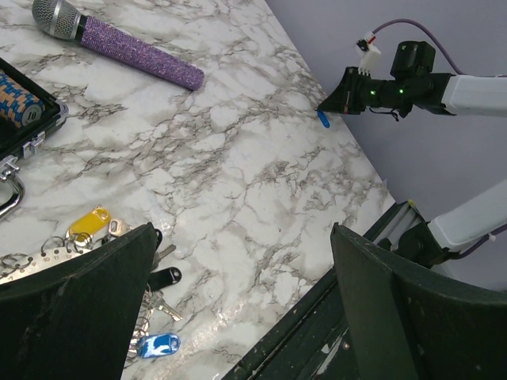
> Scanning the photo from top to bottom, do you reach the blue-capped key at (162, 344) after the yellow key at (87, 226)?
A: yes
B: no
A
> Right or left: which direction should I push the yellow key at (87, 226) to close its gap with the photo's centre line?
A: left
B: right
B
> When the gripper slides sideways to push the blue-capped key at (162, 344), which side of the gripper trails, left or right, from the camera's view?
A: right
B: left
A
> Would a rule saying the gripper must be to the left of the blue-capped key at (162, 344), in the camera's view, be satisfied?
A: no
B: yes
A
